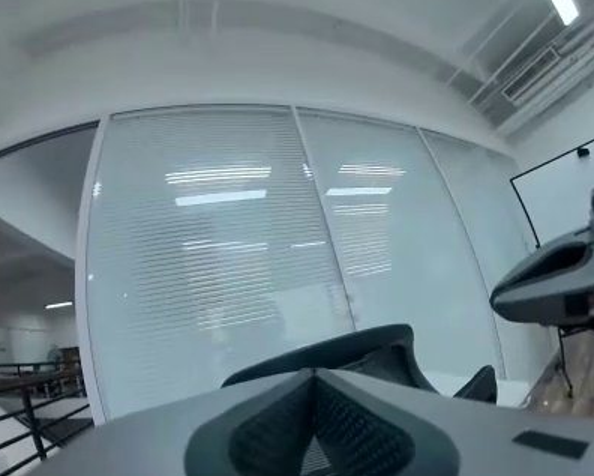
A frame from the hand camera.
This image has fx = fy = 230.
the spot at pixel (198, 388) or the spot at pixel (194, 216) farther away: the spot at pixel (194, 216)
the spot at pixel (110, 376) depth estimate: 22 inches
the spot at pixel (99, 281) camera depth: 27 inches
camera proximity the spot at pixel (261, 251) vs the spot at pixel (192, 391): the spot at pixel (192, 391)
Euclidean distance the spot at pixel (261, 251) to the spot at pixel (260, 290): 6 inches
